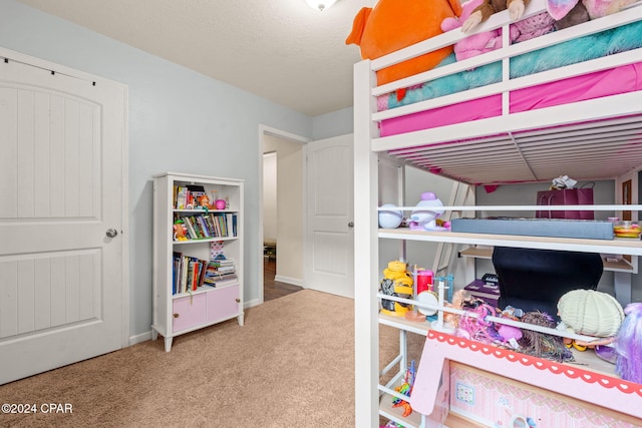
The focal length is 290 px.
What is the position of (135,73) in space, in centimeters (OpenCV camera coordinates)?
(-152, -115, 235)

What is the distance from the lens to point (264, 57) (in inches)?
98.0

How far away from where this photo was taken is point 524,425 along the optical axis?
2.69 ft

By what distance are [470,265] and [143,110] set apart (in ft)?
10.5

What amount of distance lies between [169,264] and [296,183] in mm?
2293

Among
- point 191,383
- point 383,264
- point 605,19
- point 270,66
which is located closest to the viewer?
point 605,19

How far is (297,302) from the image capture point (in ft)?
11.0

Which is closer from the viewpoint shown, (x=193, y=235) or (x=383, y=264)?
(x=193, y=235)

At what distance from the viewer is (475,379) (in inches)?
36.3

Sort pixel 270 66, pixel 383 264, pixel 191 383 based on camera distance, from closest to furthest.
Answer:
pixel 191 383 → pixel 270 66 → pixel 383 264

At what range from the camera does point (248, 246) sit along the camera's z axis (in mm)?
3201

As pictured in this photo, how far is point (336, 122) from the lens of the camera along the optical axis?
3.81 metres

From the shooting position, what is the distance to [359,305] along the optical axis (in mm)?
1044

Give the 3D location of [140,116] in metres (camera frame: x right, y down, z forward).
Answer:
(-1.49, -0.81, 2.37)

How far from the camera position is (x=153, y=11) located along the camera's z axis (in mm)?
1920

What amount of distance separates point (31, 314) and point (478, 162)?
283cm

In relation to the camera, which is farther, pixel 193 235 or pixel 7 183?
pixel 193 235

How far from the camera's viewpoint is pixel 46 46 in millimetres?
1947

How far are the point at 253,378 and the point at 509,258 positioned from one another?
1.63 metres

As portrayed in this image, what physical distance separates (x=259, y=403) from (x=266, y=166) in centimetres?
528

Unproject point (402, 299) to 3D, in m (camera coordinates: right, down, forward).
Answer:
(0.29, 0.31, 1.03)

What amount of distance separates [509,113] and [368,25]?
541mm

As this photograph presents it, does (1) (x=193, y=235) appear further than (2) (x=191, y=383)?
Yes
